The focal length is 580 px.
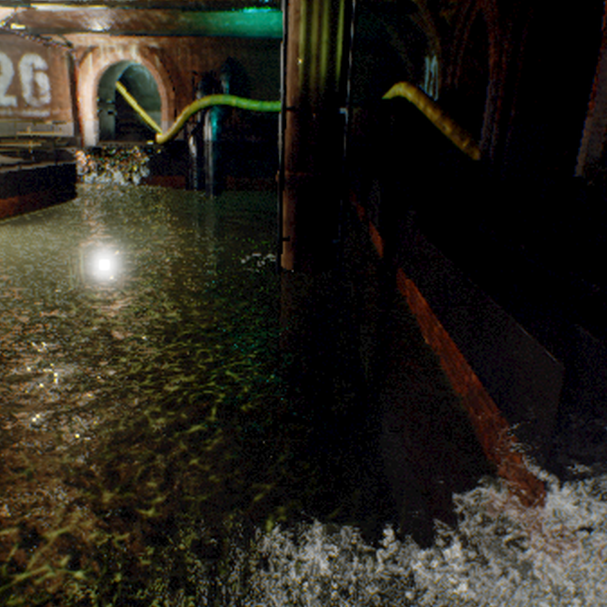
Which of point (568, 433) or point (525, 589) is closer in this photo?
point (568, 433)

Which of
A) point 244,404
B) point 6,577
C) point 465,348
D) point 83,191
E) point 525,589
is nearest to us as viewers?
point 525,589

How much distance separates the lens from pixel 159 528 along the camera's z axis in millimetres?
9428

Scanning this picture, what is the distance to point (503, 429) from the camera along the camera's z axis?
4.39 metres

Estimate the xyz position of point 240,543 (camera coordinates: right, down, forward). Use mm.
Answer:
(-1062, 4000, 9205)

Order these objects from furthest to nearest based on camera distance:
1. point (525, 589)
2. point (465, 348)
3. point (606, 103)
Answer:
1. point (606, 103)
2. point (465, 348)
3. point (525, 589)

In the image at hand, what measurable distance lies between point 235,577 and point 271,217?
22849 mm

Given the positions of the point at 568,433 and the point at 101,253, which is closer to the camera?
the point at 568,433

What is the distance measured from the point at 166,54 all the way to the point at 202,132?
5.05 metres

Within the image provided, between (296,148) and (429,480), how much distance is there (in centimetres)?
599

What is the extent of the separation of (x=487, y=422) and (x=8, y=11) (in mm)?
19186

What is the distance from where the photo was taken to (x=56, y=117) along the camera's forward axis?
2648 centimetres

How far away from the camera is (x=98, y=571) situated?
8.57 meters

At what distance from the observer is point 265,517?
9.69 meters

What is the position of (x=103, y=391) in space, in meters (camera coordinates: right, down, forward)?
(-5.19, 2.33, 14.45)

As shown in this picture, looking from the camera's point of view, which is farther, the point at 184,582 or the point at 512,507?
the point at 184,582

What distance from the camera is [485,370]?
4699 mm

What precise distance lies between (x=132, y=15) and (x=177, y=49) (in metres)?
6.18

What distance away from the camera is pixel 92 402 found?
13861 millimetres

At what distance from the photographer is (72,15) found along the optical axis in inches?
779

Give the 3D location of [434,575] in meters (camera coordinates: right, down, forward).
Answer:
(1.41, 2.97, 6.12)

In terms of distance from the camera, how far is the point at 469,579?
10.8 ft

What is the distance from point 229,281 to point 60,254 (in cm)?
762
